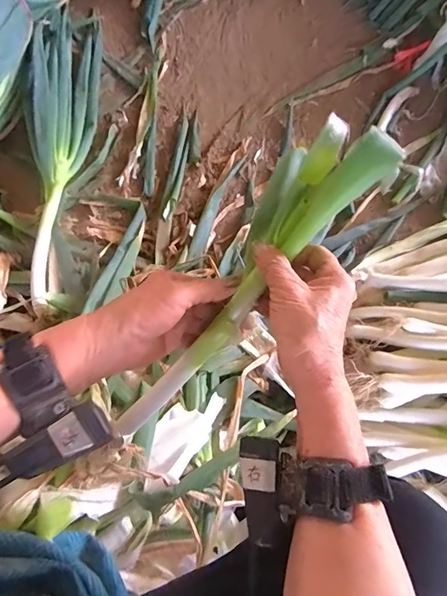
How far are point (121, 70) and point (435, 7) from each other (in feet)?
2.641

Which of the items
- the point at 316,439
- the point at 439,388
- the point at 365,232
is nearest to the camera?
the point at 316,439

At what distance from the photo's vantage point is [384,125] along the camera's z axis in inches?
39.14

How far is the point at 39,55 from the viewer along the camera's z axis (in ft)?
3.278

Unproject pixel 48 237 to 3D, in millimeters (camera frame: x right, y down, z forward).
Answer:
(-350, -122, 820)

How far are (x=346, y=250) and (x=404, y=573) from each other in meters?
0.694

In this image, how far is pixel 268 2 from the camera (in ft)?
3.756

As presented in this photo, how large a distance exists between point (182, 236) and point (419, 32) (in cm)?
82.5

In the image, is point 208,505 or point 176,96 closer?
point 208,505

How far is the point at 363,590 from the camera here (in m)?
0.232

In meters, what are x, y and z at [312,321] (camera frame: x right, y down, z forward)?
(0.064, 0.017, 0.294)

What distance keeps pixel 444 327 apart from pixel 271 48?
0.866 m

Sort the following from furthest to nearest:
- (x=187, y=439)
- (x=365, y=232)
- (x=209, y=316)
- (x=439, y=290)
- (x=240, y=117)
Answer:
(x=240, y=117), (x=365, y=232), (x=439, y=290), (x=187, y=439), (x=209, y=316)

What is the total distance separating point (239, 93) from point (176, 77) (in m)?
0.163

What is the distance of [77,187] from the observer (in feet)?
3.000

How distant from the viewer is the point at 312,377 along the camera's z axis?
0.289 meters

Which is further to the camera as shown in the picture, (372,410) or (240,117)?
(240,117)

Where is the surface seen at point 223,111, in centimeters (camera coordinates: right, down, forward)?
(0.1, -46.3, 101.3)

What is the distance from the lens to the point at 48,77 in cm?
96.3

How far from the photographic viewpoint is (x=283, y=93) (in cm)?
102.7

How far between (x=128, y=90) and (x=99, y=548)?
39.68 inches

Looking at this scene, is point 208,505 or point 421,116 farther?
point 421,116

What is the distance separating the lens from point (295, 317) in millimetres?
298
